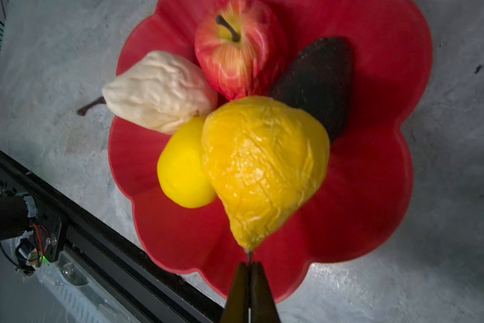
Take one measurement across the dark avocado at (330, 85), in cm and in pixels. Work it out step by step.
True span ≈ 4.2 cm
Edges: (295, 59), (350, 100)
Apparent span = √((350 − 295)² + (100 − 59)²) = 69 px
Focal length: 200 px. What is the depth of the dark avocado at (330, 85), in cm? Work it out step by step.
Depth = focal length × true span / apparent span = 200 × 4.2 / 69 = 12.2 cm
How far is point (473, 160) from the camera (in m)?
0.13
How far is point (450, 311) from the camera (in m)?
0.13
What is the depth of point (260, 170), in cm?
7.9
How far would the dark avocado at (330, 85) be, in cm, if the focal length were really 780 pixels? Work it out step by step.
Depth = focal length × true span / apparent span = 780 × 4.2 / 69 = 47.5 cm
